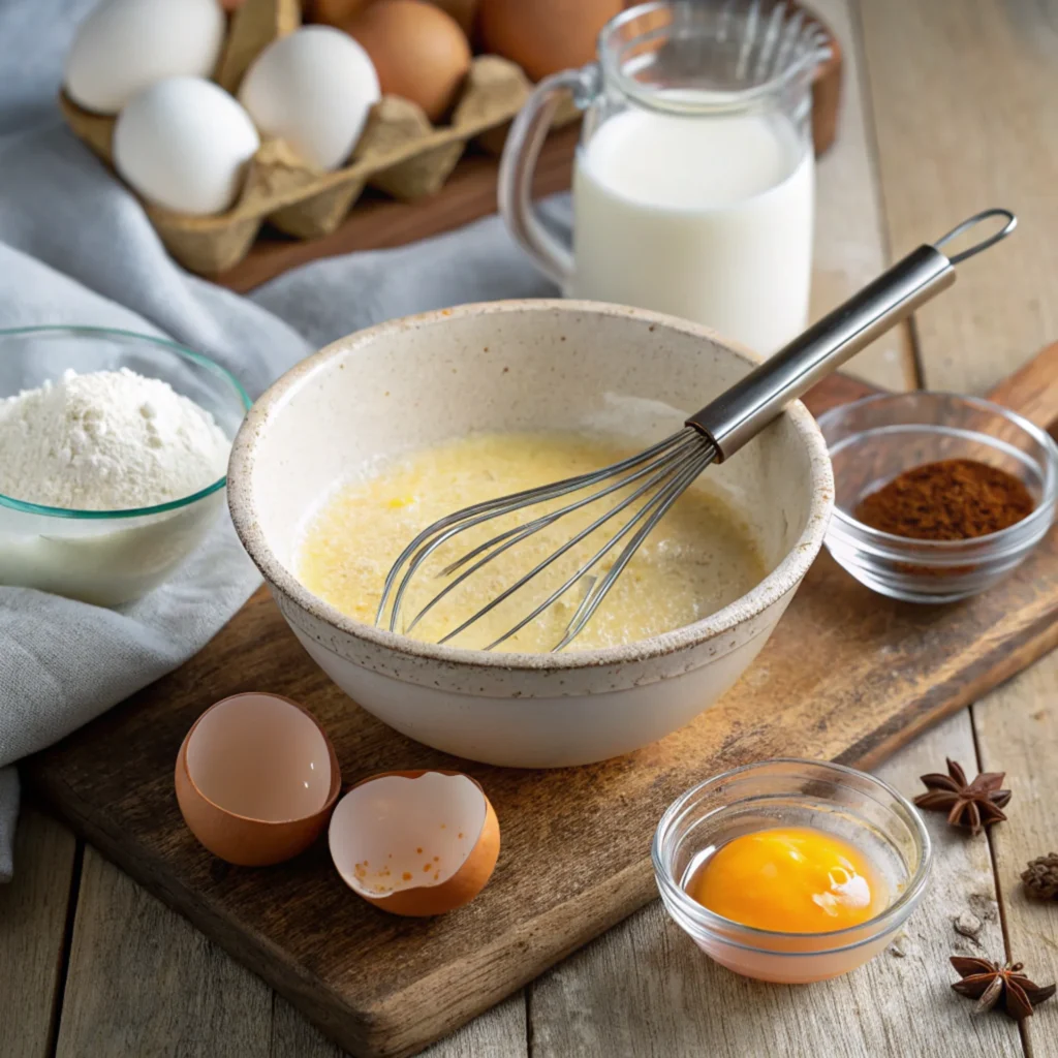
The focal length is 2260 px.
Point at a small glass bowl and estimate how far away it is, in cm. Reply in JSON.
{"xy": [792, 806], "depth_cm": 61.4}
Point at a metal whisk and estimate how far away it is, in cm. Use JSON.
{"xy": [677, 452], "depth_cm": 62.8}
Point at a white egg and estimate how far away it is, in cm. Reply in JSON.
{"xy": [312, 93], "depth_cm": 81.7}
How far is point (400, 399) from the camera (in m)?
0.688
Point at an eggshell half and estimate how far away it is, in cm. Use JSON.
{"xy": [257, 779], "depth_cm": 61.2}
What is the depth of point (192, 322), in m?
0.790
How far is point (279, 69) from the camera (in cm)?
81.6
